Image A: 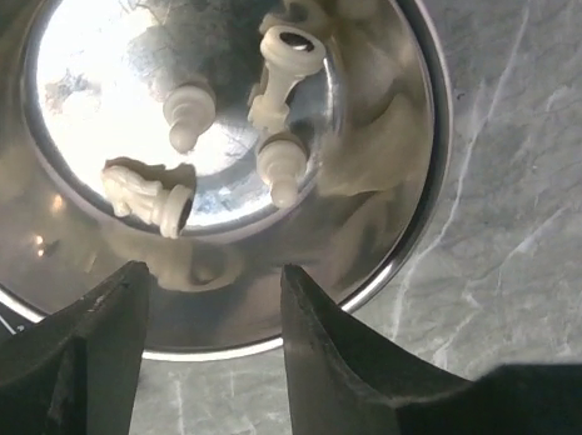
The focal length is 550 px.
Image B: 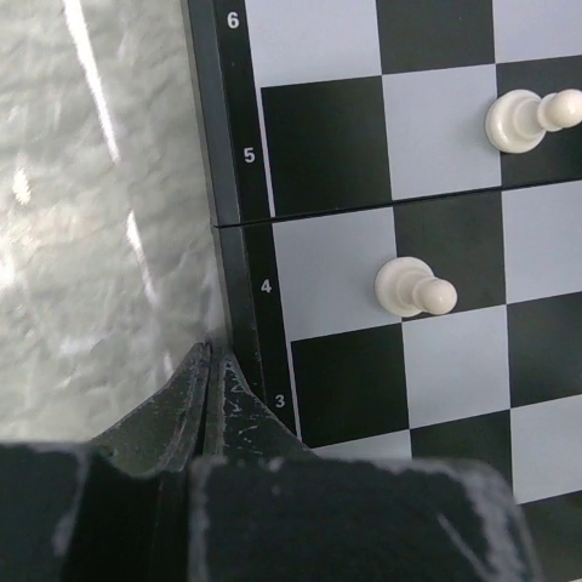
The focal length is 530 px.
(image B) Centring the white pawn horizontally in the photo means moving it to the left.
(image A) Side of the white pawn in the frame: left.
